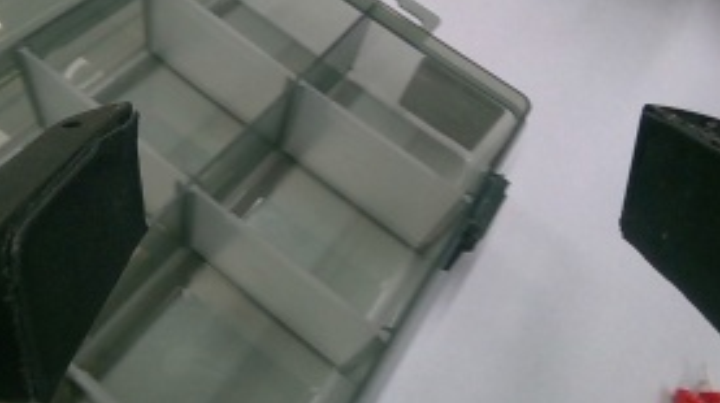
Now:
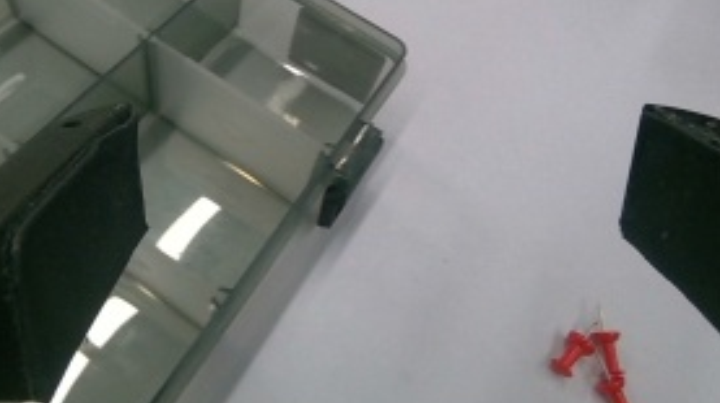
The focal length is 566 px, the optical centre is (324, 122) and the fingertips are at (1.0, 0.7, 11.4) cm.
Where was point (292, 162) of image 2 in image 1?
[422, 208]
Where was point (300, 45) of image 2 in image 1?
[414, 92]
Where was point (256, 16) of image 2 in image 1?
[373, 62]
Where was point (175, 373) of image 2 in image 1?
out of view
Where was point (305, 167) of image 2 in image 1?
[436, 213]
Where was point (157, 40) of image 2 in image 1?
[304, 82]
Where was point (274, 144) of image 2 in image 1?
[407, 189]
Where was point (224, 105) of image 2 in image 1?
[360, 147]
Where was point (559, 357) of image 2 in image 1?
out of view
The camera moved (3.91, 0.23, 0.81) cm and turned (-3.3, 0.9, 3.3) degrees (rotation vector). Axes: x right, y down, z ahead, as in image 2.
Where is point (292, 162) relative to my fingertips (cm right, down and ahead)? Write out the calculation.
Same point in image 1: (422, 208)
Lens distortion: small
With the camera's turn undone = (422, 208) rotated by (3.3, -0.9, -3.3) degrees = (416, 169)
Disparity in x = 416 − 292 = 124 px
Pixels from centre = 416 − 324 = 92 px
Depth = (focal length × move right − pixels from centre × move ahead) ÷ disparity = (566 × 3.91 − 92 × 0.81) ÷ 124 = (2213.06 − 74.52) ÷ 124 = 2138.54 ÷ 124 = 17.2 cm
Right of the camera = (x − centre x) × depth ÷ focal length = (292 − 324) × 17.2 ÷ 566 = -1.0 cm
Down from the camera = (y − centre y) × depth ÷ focal length = (162 − 122) × 17.2 ÷ 566 = 1.2 cm
Offset = (right, down, depth) − fingertips = (-1.0, 1.2, 17.2) − (1.0, 0.7, 11.4) = (-2.0, 0.5, 5.8) cm
Would closing now pinch that exact spot? no
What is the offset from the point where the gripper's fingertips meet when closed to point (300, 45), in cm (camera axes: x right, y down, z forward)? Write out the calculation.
Same point in image 1: (414, 92)
Lens distortion: small
With the camera's turn undone = (414, 92) rotated by (3.3, -0.9, -3.3) degrees = (403, 54)
Disparity in x = 403 − 300 = 103 px
Pixels from centre = 403 − 324 = 79 px
Depth = (focal length × move right − pixels from centre × move ahead) ÷ disparity = (566 × 3.91 − 79 × 0.81) ÷ 103 = (2213.06 − 63.99) ÷ 103 = 2149.07 ÷ 103 = 20.9 cm
Right of the camera = (x − centre x) × depth ÷ focal length = (300 − 324) × 20.9 ÷ 566 = -0.9 cm
Down from the camera = (y − centre y) × depth ÷ focal length = (45 − 122) × 20.9 ÷ 566 = -2.8 cm
Offset = (right, down, depth) − fingertips = (-0.9, -2.8, 20.9) − (1.0, 0.7, 11.4) = (-1.9, -3.5, 9.5) cm
Would closing now pinch that exact spot? no
